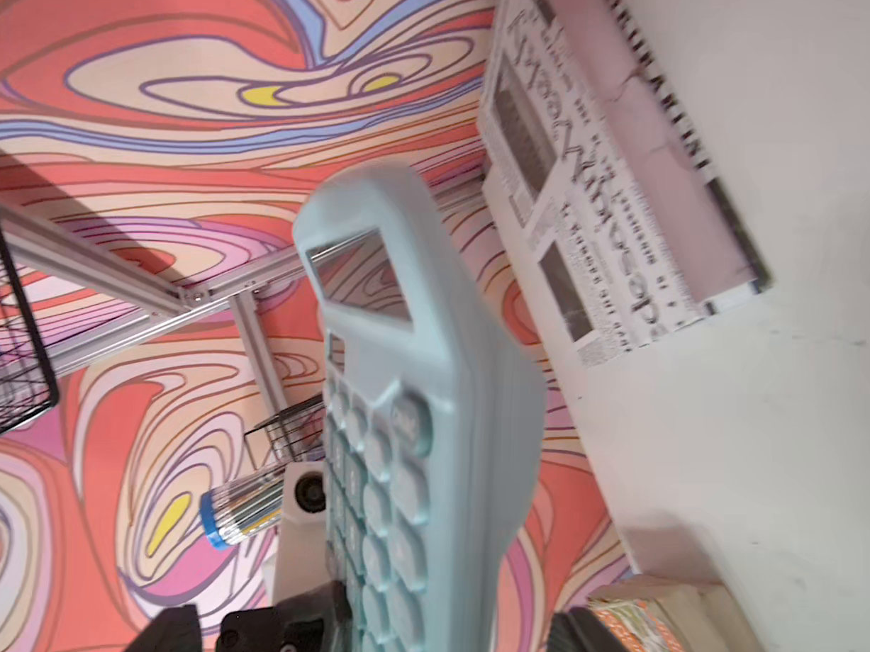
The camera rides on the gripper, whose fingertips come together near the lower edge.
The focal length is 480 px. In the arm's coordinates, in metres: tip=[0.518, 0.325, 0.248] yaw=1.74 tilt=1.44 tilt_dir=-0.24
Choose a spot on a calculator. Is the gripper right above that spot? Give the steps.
Calculator: pixel (432, 438)
Going straight down, the gripper lands at: (455, 613)
Gap right in the image ≈ -0.032 m
Gap up in the image ≈ -0.004 m
Image right, in the arm's axes = (cos(yaw), sin(yaw)) = (cos(1.74), sin(1.74)) = (-0.168, 0.986)
Image up, in the arm's axes = (-sin(yaw), cos(yaw)) = (-0.986, -0.168)
Move = gap right × image right + gap up × image up = -0.032 × (-0.168, 0.986) + (-0.004) × (-0.986, -0.168) = (0.009, -0.031) m
Goal = tip + move = (0.518, 0.325) + (0.009, -0.031) = (0.527, 0.294) m
Length of the move = √(0.009² + (-0.031)²) = 0.032 m
Lined up (within 0.02 m)? 0.032 ≥ 0.02, so no
